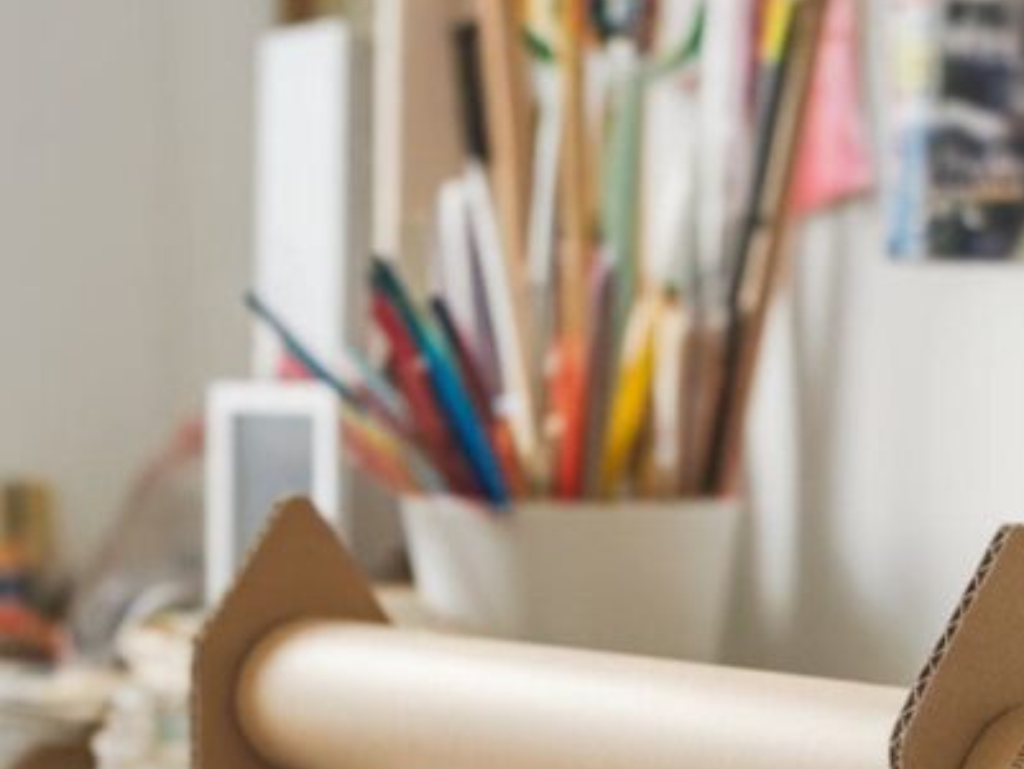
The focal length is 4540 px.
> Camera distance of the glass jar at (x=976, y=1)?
1590 mm
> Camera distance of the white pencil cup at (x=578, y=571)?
1661 mm
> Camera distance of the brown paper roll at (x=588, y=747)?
962 mm
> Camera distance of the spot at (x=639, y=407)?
1698 mm
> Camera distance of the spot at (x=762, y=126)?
1744 mm
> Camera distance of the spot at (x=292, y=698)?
1069 mm
